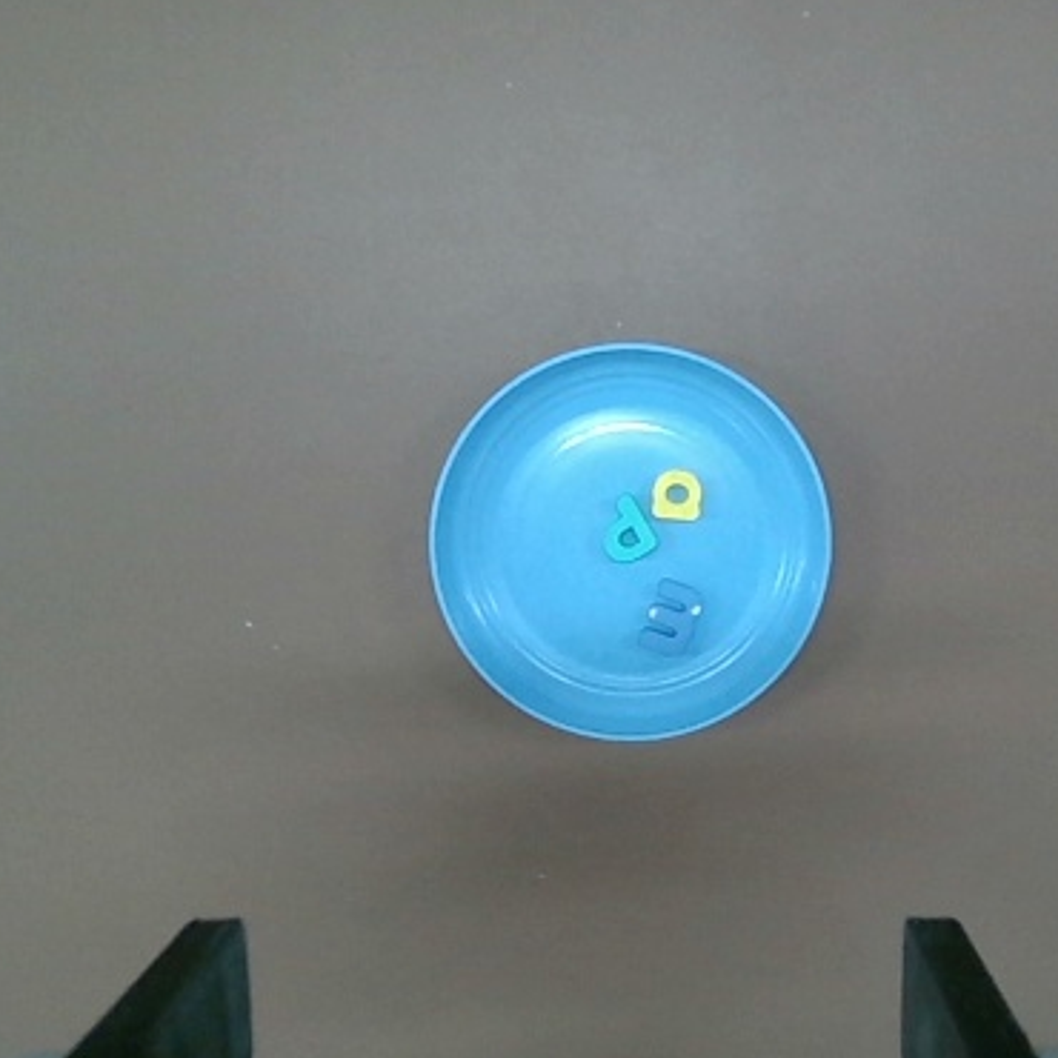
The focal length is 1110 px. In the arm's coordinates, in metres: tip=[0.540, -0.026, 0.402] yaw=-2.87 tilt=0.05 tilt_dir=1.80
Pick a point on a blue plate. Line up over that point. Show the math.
Blue plate: at (630, 518)
Going straight down, the gripper lands at: (631, 537)
Error right in the picture ≈ 0.000 m
Error up in the picture ≈ 0.010 m
Picture right, in the arm's axes = (cos(yaw), sin(yaw)) = (cos(-2.87), sin(-2.87)) = (-0.963, -0.268)
Picture up, in the arm's axes = (-sin(yaw), cos(yaw)) = (0.268, -0.963)
Move = error right × picture right + error up × picture up = 0.000 × (-0.963, -0.268) + 0.010 × (0.268, -0.963) = (0.003, -0.010) m
Goal = tip + move = (0.540, -0.026) + (0.003, -0.010) = (0.543, -0.036) m
Distance to move = √(0.003² + (-0.010)²) = 0.010 m
Lined up before moving (within 0.02 m)? 0.010 < 0.02, so yes
